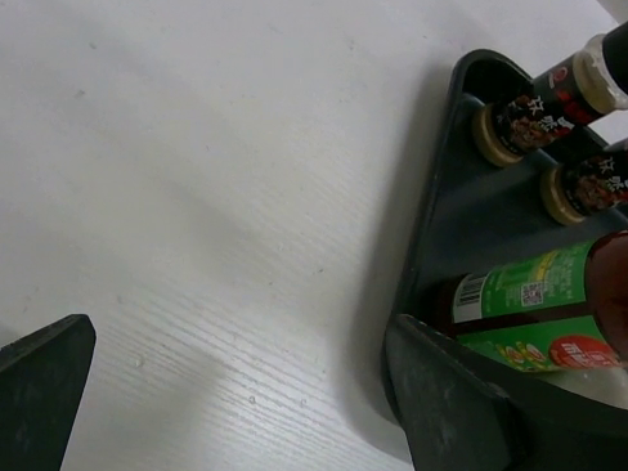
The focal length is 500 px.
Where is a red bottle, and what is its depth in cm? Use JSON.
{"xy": [572, 296], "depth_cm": 19.5}
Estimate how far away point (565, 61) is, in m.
0.260
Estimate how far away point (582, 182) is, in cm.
30.2
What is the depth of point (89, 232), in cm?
19.3
